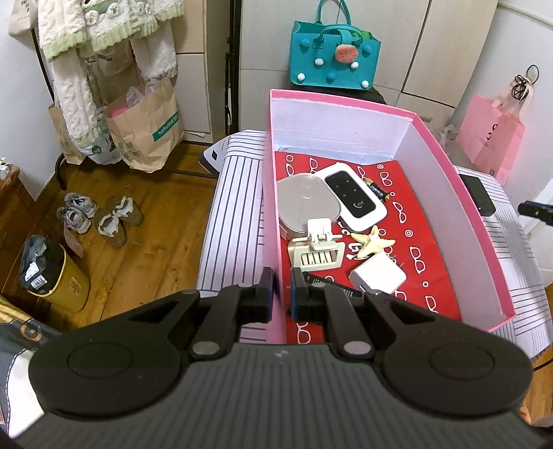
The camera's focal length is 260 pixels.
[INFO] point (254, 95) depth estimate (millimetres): 1003
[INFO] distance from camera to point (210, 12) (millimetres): 801
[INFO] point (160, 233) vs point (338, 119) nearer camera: point (338, 119)
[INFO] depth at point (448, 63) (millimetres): 801
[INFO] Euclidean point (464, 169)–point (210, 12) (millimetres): 1066
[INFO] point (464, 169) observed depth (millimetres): 434
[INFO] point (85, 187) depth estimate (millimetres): 1105
